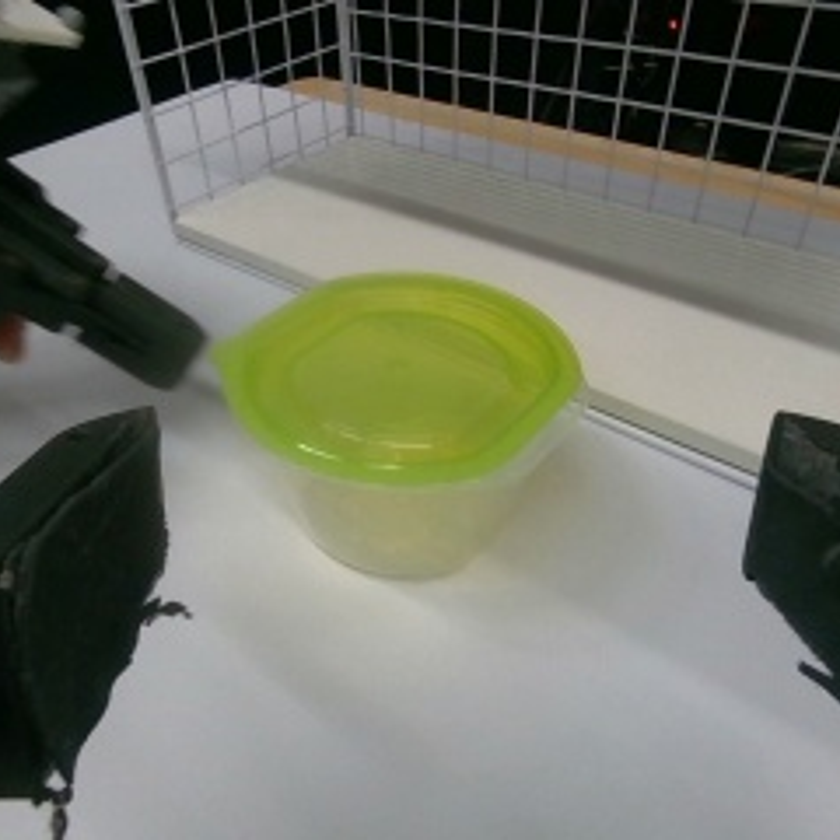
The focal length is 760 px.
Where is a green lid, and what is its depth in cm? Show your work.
Pixel: (400, 379)
Endpoints: (225, 379), (579, 379)
Apparent size = 579 - 225 = 354 px
Real size ≈ 10.6 cm
Distance from the camera = focal length * real size / apparent size = 760 * 10.6 / 354 = 22.8 cm
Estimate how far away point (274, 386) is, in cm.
23.5
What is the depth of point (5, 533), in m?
0.07
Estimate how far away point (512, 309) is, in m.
0.25
